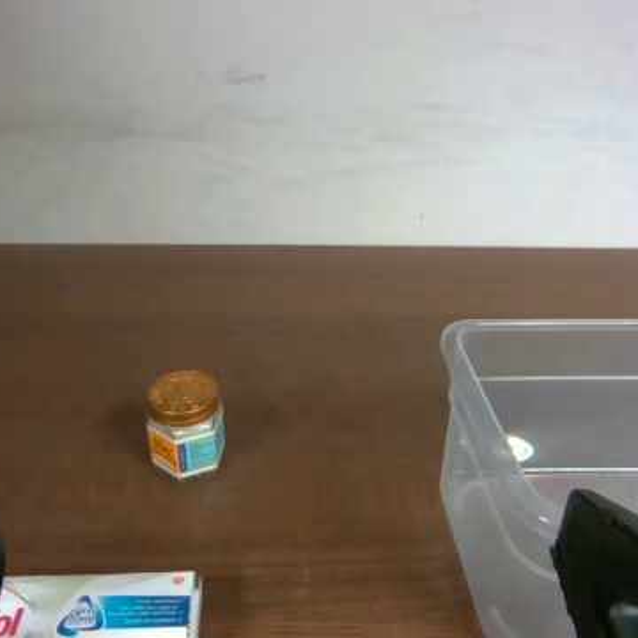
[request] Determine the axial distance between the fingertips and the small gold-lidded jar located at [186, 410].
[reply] Approx. 7.6 in.
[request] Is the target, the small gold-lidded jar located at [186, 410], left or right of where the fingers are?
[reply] Left.
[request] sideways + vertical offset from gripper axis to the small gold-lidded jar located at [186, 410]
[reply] 2.2 in to the left; 4.4 in down.
